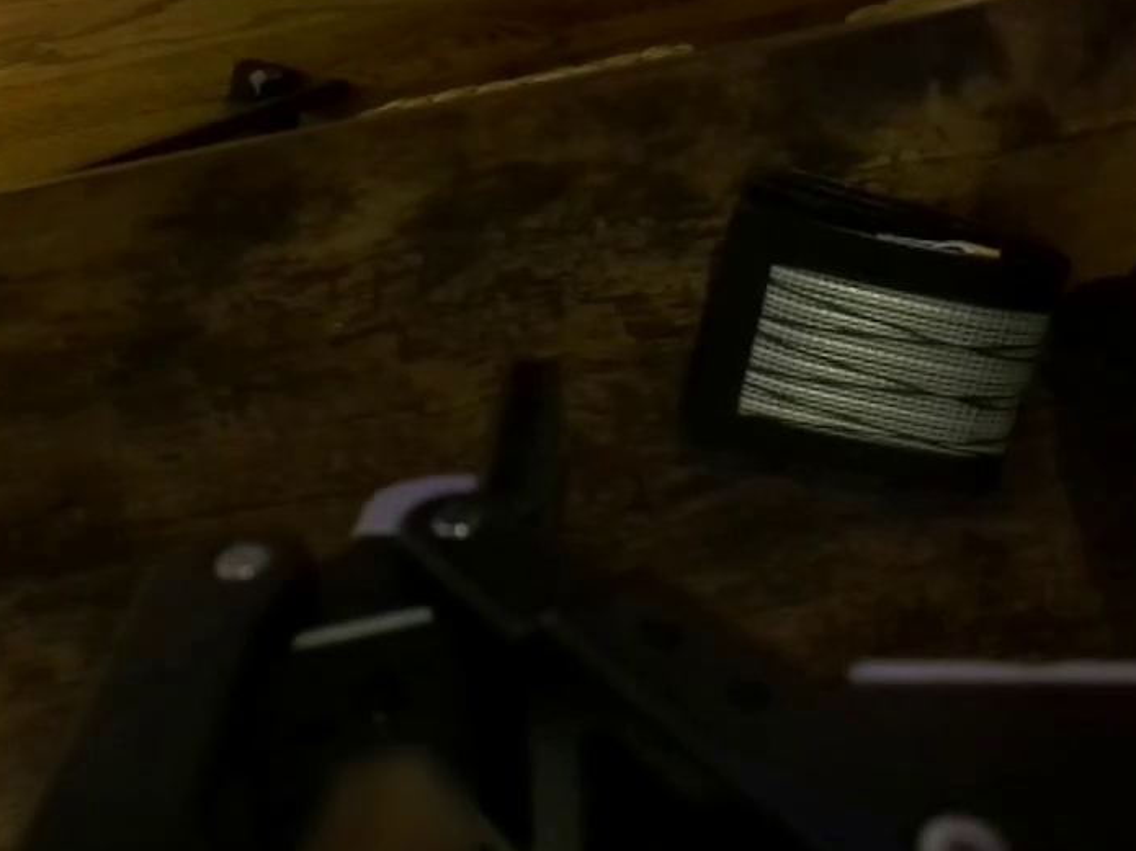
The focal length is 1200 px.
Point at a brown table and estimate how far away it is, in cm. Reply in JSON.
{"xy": [108, 371], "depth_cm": 43.0}
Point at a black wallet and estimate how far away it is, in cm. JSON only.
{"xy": [880, 345], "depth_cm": 40.4}
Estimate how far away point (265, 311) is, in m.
0.42
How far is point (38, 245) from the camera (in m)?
0.42
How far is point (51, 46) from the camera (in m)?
1.24
